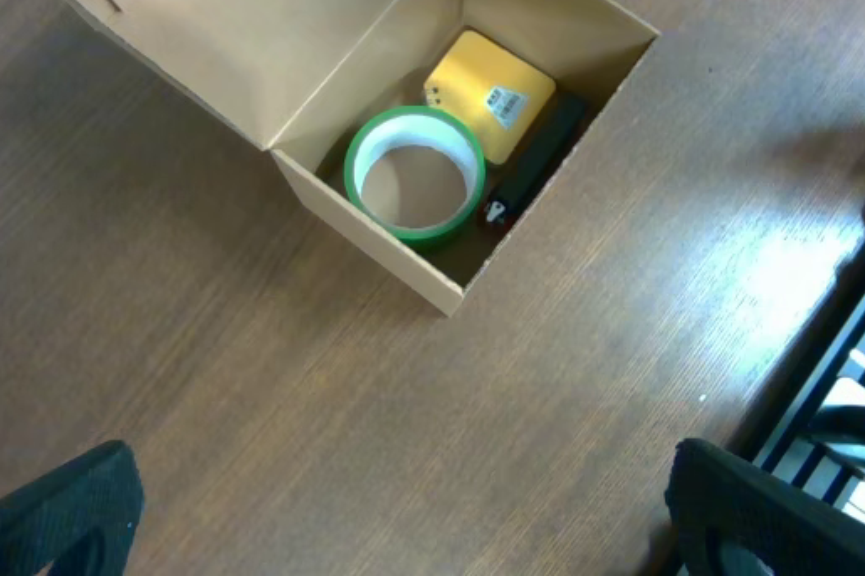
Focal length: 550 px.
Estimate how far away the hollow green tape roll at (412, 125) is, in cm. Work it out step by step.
True size ≈ 8.9 cm
Edges: (362, 129), (471, 213)
Size in the image = sqrt((471 - 362)^2 + (213 - 129)^2) = 138 px
Depth = focal length * true size / size in the image = 550 * 8.9 / 138 = 35.5 cm
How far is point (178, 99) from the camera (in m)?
0.411
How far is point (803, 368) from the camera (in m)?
0.368
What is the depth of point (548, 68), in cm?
39.4
